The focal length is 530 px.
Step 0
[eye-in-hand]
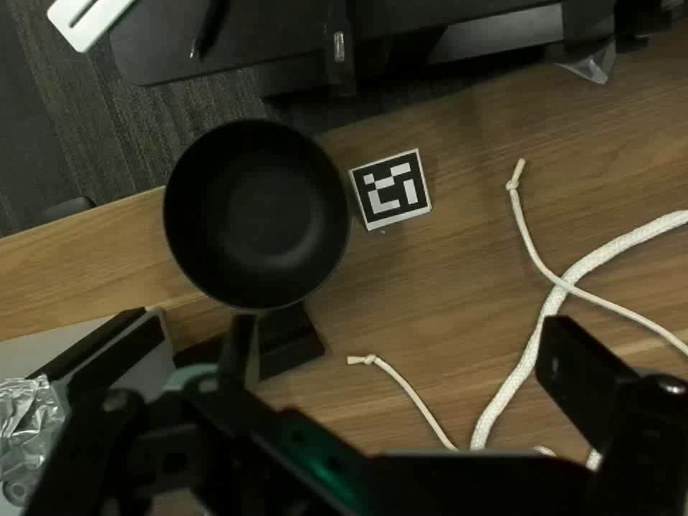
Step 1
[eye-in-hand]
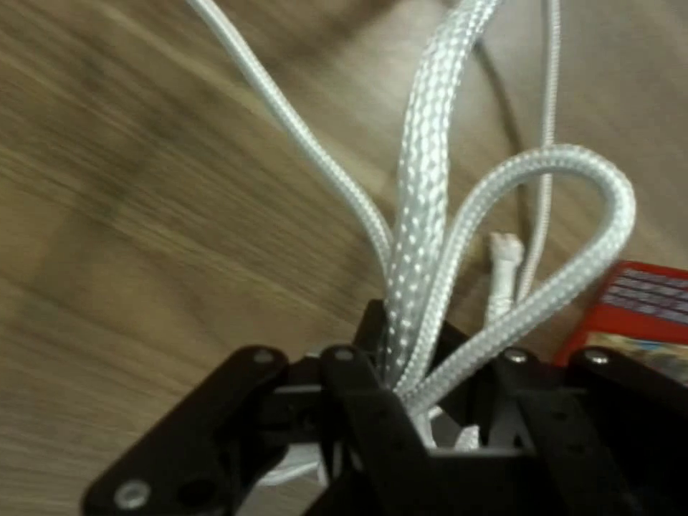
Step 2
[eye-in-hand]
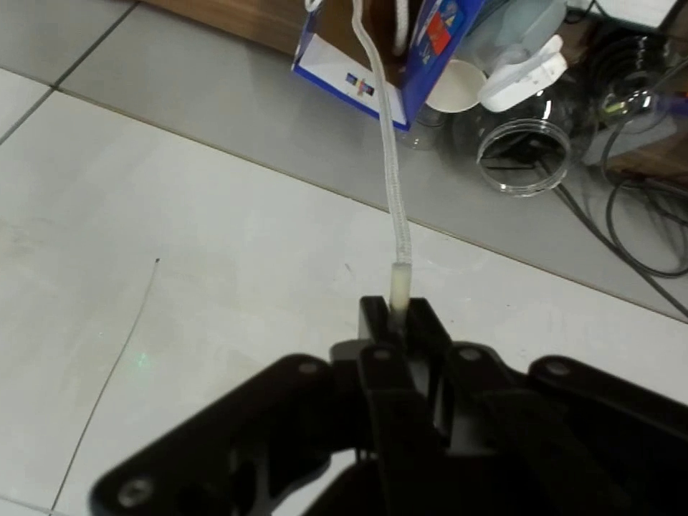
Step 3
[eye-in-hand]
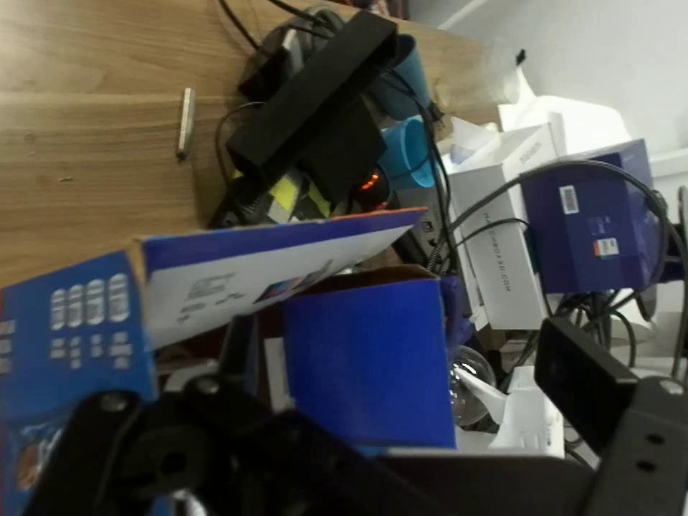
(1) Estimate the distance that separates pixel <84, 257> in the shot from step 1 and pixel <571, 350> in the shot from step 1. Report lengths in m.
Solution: ~0.297m
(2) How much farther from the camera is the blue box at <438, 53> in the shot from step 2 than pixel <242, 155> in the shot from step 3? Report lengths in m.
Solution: 0.156m
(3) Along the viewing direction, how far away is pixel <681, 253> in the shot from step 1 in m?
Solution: ~0.393m
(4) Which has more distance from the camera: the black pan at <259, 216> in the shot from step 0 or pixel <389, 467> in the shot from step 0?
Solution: The black pan at <259, 216> in the shot from step 0
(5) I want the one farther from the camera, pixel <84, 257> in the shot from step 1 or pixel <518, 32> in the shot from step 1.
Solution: Pixel <518, 32> in the shot from step 1
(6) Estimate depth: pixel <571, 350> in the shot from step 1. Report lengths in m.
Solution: ~0.353m
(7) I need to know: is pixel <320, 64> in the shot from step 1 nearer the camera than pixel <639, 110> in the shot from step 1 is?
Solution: Yes
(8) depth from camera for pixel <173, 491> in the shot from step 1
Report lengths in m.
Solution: ~0.083m
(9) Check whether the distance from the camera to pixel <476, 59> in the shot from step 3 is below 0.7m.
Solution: No
